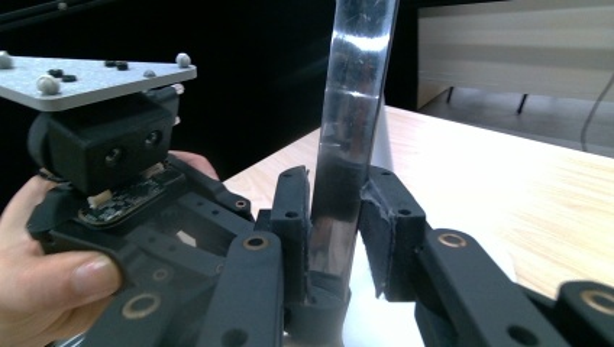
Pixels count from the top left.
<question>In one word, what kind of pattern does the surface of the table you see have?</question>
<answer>Woodgrain</answer>
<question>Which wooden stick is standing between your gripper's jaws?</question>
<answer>The upright thing between the jaws isn't a wooden stick; it looks shiny and metallic.</answer>
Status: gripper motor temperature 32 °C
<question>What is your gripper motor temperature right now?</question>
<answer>32 °C</answer>
<question>What is the depth value of the flat shiny shaft seen at x=348, y=145? Measure in cm. Format: JSON</question>
<answer>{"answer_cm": 9.2}</answer>
<question>Where along the depth axis is pixel x=569, y=112, counting from the camera? Measure in cm. Format: JSON</question>
<answer>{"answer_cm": 136.4}</answer>
<question>Tell me the distance between pixel x=569, y=112 and pixel x=148, y=289. Measure in cm. Format: JSON</question>
<answer>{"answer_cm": 178.4}</answer>
<question>Say how far pixel x=562, y=120 is from the flat shiny shaft seen at x=348, y=145. Measure in cm. Format: JSON</question>
<answer>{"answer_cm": 166.4}</answer>
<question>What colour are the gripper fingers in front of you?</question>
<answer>The gripper fingers are black.</answer>
